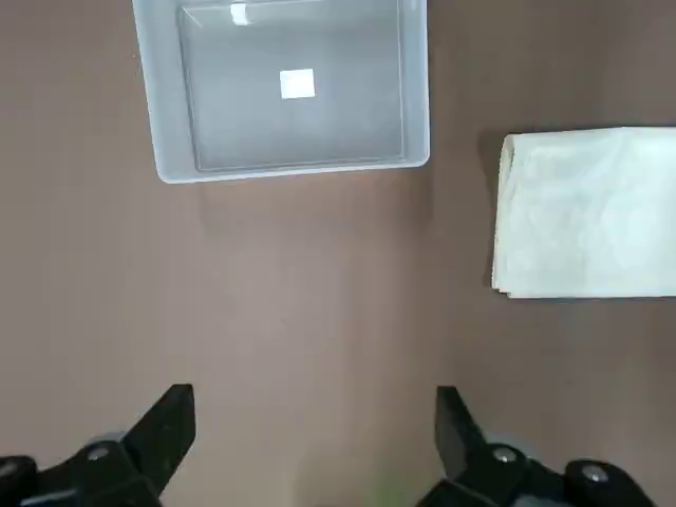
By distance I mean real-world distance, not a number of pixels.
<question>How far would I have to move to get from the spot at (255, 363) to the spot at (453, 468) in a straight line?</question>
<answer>55.1cm</answer>
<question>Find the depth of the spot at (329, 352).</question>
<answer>62.8cm</answer>
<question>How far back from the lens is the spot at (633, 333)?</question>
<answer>62.0cm</answer>
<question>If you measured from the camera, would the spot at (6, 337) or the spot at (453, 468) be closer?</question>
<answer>The spot at (453, 468)</answer>
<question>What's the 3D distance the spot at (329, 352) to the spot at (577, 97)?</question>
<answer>50.7cm</answer>
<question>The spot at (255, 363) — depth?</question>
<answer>63.3cm</answer>
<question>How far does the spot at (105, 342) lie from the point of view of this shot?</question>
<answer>62.9cm</answer>
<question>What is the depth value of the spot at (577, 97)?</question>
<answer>56.1cm</answer>
